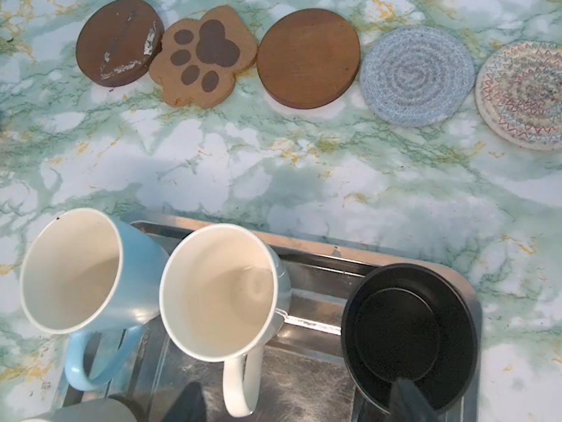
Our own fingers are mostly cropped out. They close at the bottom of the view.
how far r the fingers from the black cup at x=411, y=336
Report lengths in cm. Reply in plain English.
Straight-line range from the fingertips to the black cup at x=411, y=336: 24.9 cm.
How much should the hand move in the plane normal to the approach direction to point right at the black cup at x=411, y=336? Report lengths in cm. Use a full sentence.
To center the black cup at x=411, y=336 on the tool axis, the gripper moves 9.9 cm right and 15.6 cm down.
